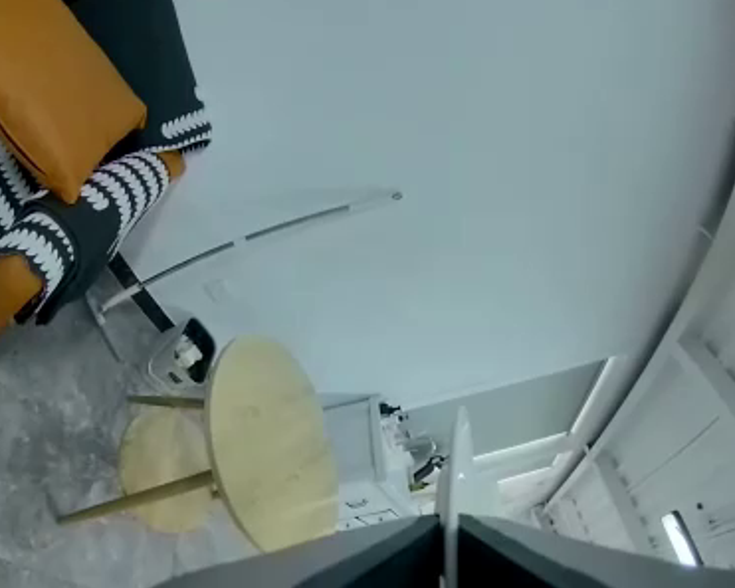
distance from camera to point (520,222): 1.03 meters
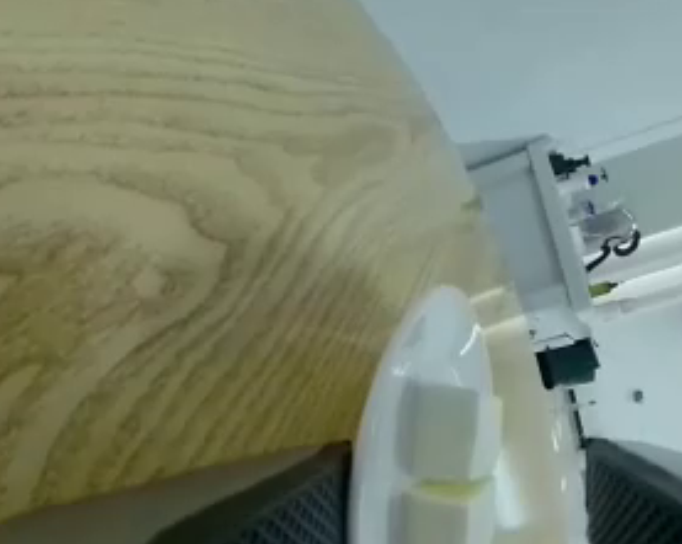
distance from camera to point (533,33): 0.56 meters
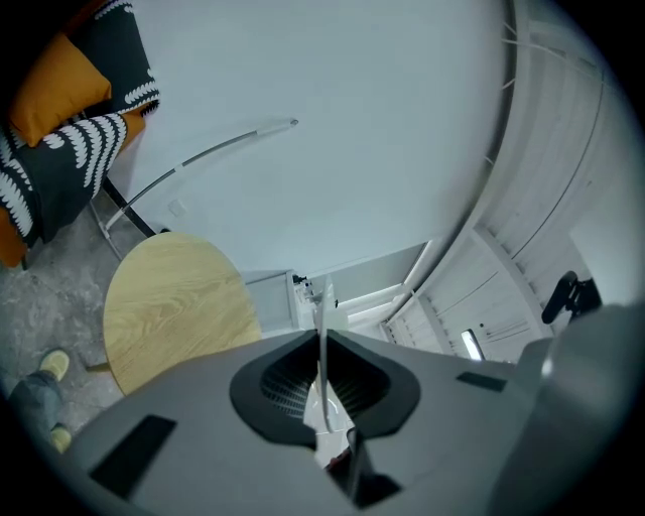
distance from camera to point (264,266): 1.14 meters
